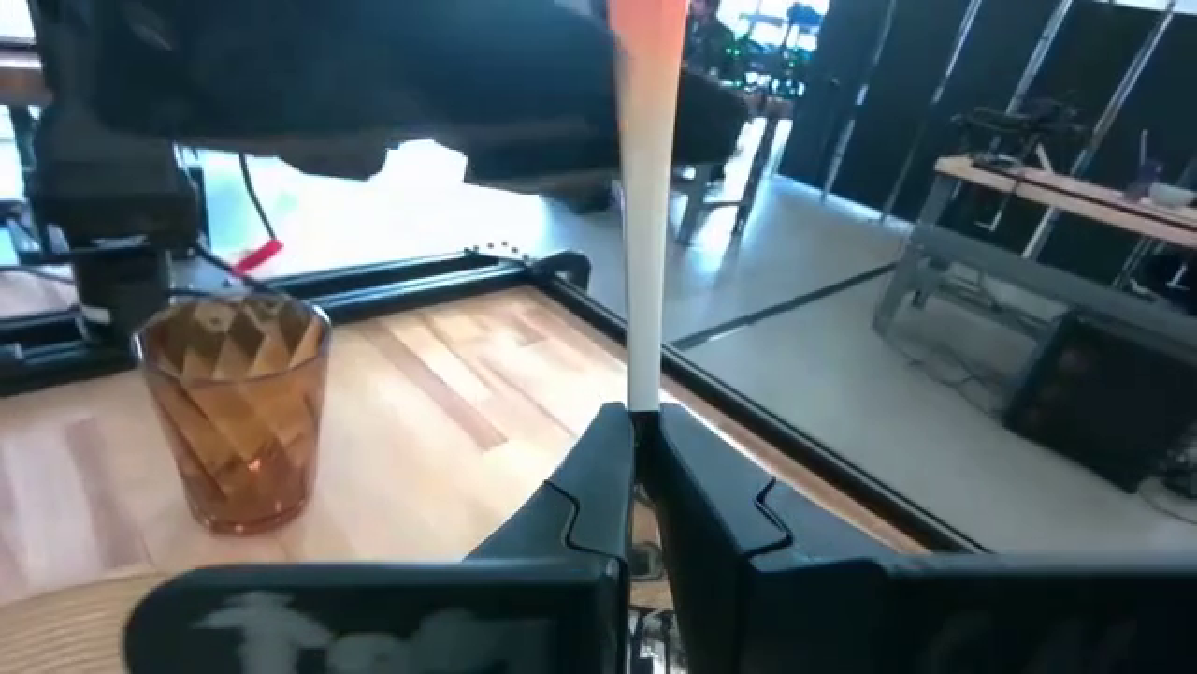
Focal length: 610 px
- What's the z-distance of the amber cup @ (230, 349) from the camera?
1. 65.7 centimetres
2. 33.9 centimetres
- 2
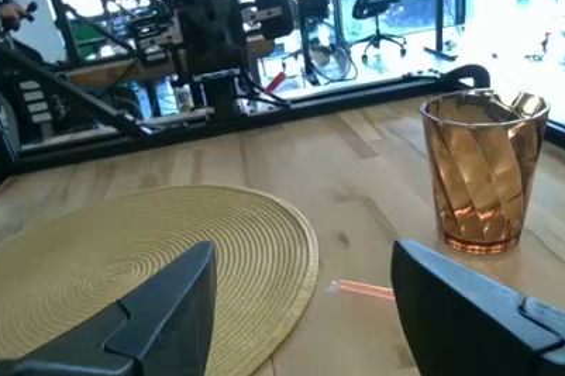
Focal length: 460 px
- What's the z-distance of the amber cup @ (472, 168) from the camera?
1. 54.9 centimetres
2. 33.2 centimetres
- 2
